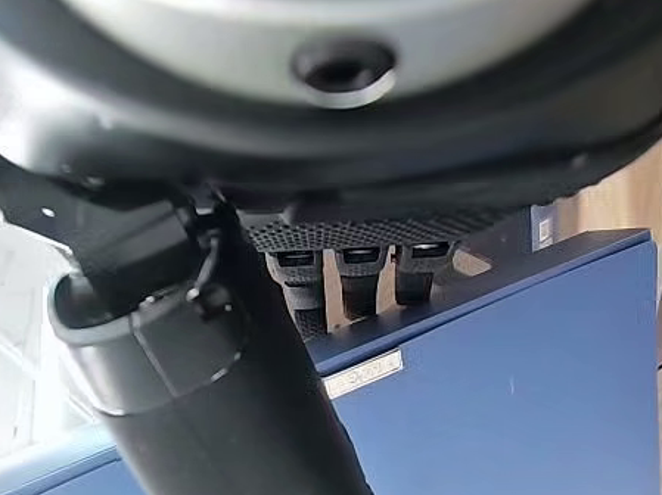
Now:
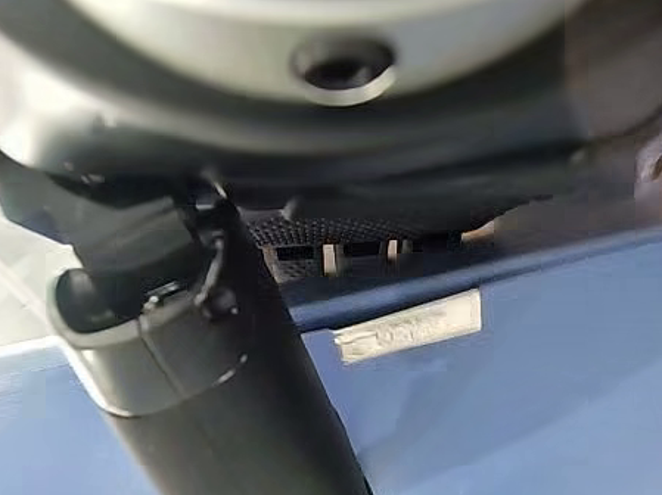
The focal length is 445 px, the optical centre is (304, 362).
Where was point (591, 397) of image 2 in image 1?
[436, 427]
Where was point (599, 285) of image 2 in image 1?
[430, 355]
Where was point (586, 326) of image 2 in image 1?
[425, 381]
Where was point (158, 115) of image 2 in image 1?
on the gripper
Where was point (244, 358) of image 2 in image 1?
on the gripper
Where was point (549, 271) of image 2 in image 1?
[397, 348]
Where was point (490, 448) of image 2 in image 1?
[374, 465]
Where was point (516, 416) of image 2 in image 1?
[389, 442]
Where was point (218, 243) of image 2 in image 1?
on the gripper
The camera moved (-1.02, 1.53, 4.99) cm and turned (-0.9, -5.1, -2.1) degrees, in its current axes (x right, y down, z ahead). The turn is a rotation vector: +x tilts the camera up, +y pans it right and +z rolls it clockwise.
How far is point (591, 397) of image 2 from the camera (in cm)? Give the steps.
Same point in image 1: (436, 427)
Lens distortion: small
With the camera's turn undone = (436, 427) rotated by (0.9, 5.1, 2.1) degrees = (478, 427)
Disparity in x = 478 - 591 = -113 px
Pixels from centre = 478 - 304 = 174 px
Depth = (focal length * move right - pixels from centre * move ahead) / disparity = (445 * (-1.02) - 174 * 4.99) / (-113) = (-453.9 - 868.26) / (-113) = -1322.16 / (-113) = 11.7 cm
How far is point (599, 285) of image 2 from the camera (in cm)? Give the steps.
Same point in image 1: (430, 355)
Lens distortion: small
With the camera's turn undone = (430, 355) rotated by (0.9, 5.1, 2.1) degrees = (474, 353)
Disparity in x = 474 - 599 = -125 px
Pixels from centre = 474 - 304 = 170 px
Depth = (focal length * move right - pixels from centre * move ahead) / disparity = (445 * (-1.02) - 170 * 4.99) / (-125) = (-453.9 - 848.3) / (-125) = -1302.2 / (-125) = 10.4 cm
